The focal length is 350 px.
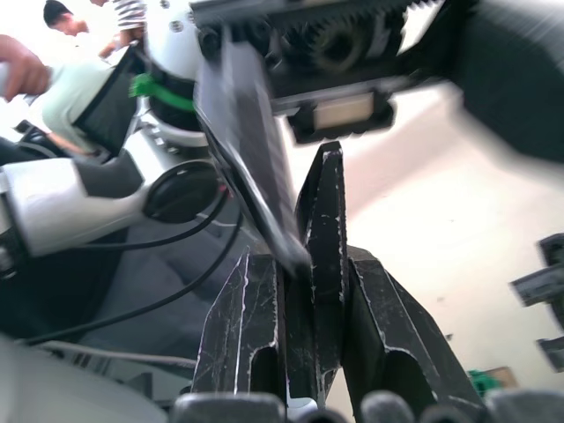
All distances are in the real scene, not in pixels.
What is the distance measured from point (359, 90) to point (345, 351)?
0.251ft

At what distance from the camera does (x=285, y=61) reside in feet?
0.337

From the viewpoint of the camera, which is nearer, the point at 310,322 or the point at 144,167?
the point at 310,322

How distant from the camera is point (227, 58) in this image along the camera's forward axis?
3.50 inches

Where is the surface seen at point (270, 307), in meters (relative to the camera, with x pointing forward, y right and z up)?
(0.062, -0.002, -0.018)

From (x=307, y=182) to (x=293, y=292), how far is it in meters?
0.025

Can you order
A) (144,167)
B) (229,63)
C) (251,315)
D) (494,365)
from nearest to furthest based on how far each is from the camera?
(251,315) < (229,63) < (494,365) < (144,167)

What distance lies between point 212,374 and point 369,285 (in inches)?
1.34

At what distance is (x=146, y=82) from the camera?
20.6 centimetres

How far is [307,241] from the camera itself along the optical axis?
7.1 centimetres

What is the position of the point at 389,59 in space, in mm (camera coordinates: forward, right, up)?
(107, 33, 46)

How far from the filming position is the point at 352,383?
0.069m

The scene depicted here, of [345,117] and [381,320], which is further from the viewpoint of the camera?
[345,117]

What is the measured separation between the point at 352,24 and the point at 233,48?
36 mm

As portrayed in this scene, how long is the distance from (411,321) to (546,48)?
0.064 meters

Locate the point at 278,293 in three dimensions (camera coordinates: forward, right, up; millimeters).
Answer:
(65, -1, -16)

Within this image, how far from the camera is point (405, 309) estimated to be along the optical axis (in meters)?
0.065

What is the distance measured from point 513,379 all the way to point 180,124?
244 mm

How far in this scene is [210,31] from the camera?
89 mm

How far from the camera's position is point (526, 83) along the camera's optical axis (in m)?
0.077

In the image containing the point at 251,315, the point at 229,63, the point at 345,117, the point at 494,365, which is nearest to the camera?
the point at 251,315

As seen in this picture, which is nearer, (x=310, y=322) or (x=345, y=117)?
(x=310, y=322)

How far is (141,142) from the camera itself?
242mm
